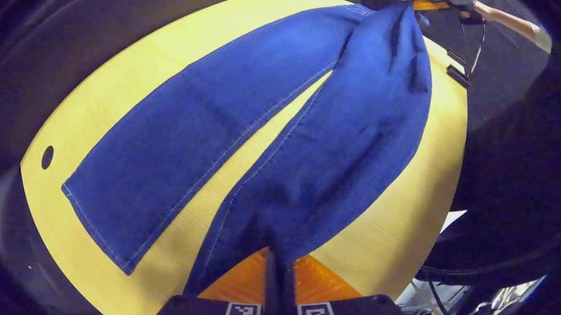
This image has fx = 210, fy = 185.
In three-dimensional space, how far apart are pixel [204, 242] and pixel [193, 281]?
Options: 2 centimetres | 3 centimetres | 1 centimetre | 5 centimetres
5 centimetres

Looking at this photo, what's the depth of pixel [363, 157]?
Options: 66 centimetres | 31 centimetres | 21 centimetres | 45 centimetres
21 centimetres

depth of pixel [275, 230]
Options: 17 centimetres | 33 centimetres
17 centimetres

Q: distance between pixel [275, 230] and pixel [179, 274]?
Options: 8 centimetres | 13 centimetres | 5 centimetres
13 centimetres

